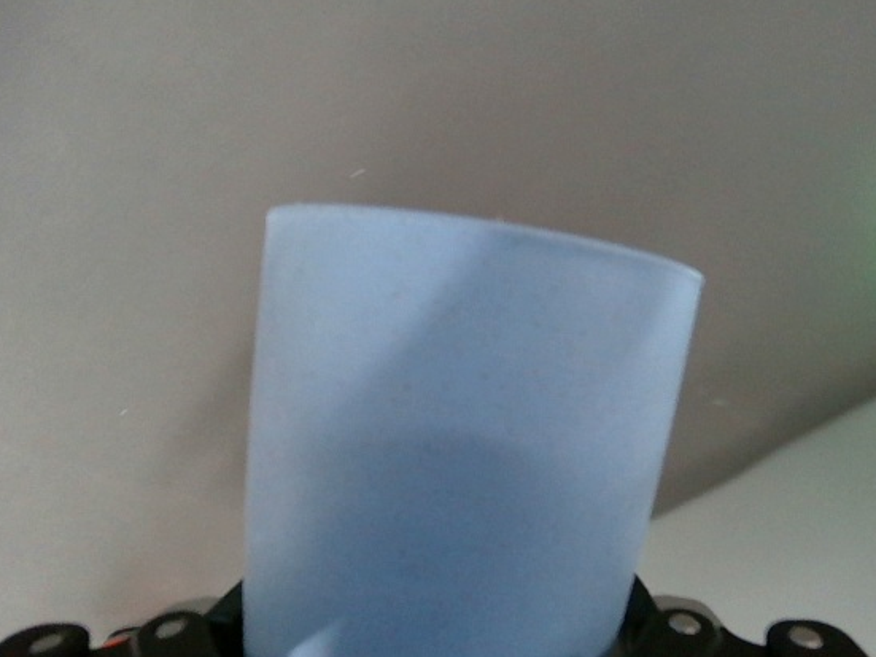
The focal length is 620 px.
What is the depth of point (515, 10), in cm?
42.5
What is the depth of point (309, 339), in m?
0.088
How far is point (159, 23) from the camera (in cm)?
41.9
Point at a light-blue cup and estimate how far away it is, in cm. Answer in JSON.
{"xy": [466, 379], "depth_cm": 8.2}
